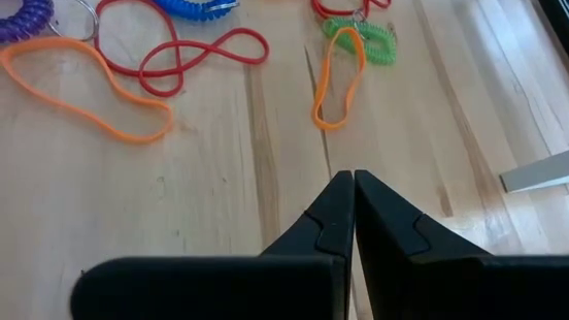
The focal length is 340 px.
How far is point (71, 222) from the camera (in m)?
0.134
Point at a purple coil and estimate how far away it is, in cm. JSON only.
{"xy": [24, 25], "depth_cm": 14.8}
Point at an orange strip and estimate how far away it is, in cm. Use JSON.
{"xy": [42, 42], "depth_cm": 15.6}
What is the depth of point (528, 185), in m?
0.239
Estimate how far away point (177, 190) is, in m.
0.157
